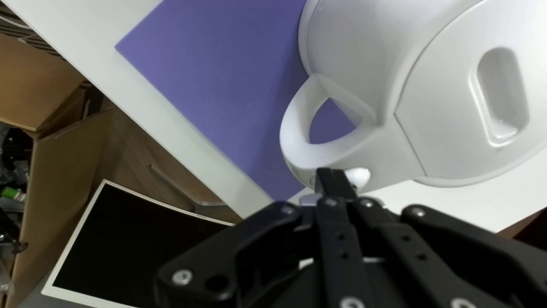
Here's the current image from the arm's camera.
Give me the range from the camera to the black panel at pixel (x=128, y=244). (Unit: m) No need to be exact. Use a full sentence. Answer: Measured from the camera, the black panel at pixel (x=128, y=244) is 0.92 m away.
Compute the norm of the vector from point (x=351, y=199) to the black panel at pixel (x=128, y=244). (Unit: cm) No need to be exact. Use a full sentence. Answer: As the crow flies, point (x=351, y=199) to the black panel at pixel (x=128, y=244) is 94 cm.
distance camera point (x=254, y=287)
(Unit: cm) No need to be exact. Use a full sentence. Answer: Point (x=254, y=287) sits 11 cm from the camera.
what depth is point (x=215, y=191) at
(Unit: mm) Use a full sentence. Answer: Seen from the camera, point (x=215, y=191) lies at a depth of 395 mm.
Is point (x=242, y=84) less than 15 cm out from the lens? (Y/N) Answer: N.
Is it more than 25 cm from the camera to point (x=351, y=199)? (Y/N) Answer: N.
